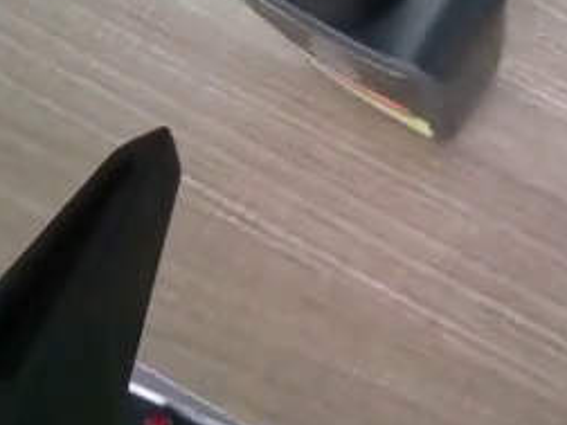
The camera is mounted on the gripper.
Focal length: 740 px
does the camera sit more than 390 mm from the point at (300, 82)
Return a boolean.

false

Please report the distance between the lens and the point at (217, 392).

26.0 cm

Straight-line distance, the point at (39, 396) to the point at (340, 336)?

17.5 cm

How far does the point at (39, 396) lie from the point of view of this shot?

8.0 cm

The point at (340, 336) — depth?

24.8 cm

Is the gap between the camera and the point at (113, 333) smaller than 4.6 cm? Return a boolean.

false

